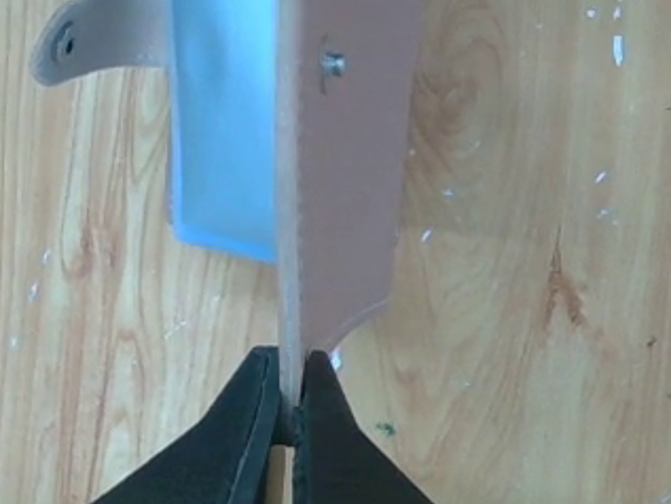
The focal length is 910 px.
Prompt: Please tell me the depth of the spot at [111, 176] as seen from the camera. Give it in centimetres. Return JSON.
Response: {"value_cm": 27.5}

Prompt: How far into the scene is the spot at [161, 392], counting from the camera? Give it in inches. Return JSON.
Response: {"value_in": 10.9}

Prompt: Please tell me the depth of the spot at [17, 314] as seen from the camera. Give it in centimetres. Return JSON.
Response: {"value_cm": 27.6}

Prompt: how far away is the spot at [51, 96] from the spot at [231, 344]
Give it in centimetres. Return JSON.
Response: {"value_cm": 9.3}

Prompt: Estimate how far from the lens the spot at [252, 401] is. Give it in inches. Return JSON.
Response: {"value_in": 4.6}

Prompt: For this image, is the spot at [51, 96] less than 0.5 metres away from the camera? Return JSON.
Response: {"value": true}

